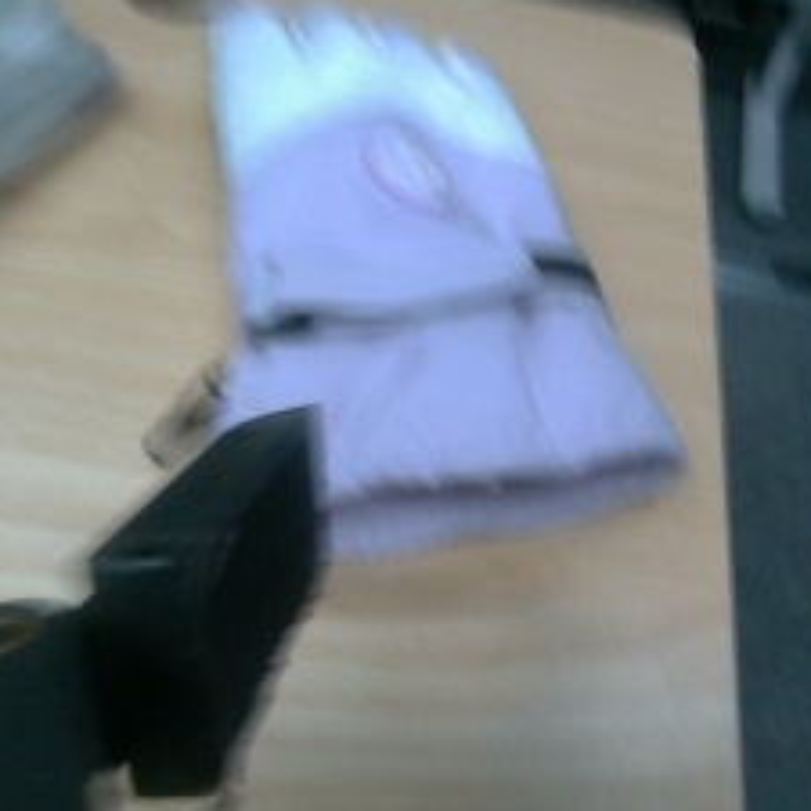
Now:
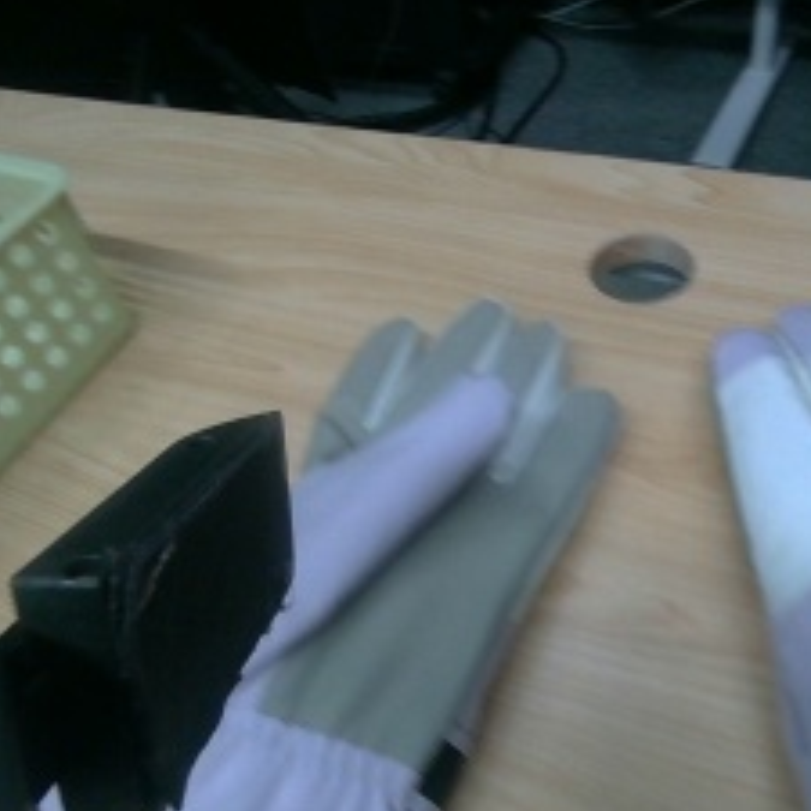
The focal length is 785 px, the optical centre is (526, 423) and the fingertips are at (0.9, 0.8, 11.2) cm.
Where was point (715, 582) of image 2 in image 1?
[203, 211]
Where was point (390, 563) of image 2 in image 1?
out of view
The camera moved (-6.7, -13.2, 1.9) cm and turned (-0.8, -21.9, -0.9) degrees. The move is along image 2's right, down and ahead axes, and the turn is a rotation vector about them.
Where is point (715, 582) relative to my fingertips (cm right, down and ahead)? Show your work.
Same point in image 1: (203, 211)
Lens distortion: small
Without the rotation = (203, 211) rotated by (0.8, 21.9, 0.9) degrees = (522, 213)
Disparity in y = 213 - 582 = -369 px
Pixels from centre = 213 - 423 = -210 px
Depth = (focal length * move down - pixels from centre * move ahead) / disparity = (785 * (-13.2) - (-210) * 1.9) / (-369) = (-10362 - (-399)) / (-369) = -9963 / (-369) = 27.0 cm
Right of the camera = (x - centre x) * depth / focal length = (715 - 526) * 27.0 / 785 = 6.5 cm
Down from the camera = (y - centre y) * depth / focal length = (582 - 423) * 27.0 / 785 = 5.5 cm
Offset = (right, down, depth) - fingertips = (6.5, 5.5, 27.0) - (0.9, 0.8, 11.2) = (5.6, 4.7, 15.8) cm
Between the fingers? no
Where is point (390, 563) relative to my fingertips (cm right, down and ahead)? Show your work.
Same point in image 1: out of view, so can't triangulate
Depth: about 26.0 cm
Right of the camera = (x - centre x) * depth / focal length = (390 - 526) * 26.0 / 785 = -4.5 cm
Down from the camera = (y - centre y) * depth / focal length = (563 - 423) * 26.0 / 785 = 4.6 cm
Offset = (right, down, depth) - fingertips = (-4.5, 4.6, 26.0) - (0.9, 0.8, 11.2) = (-5.4, 3.8, 14.8) cm
Between the fingers? no
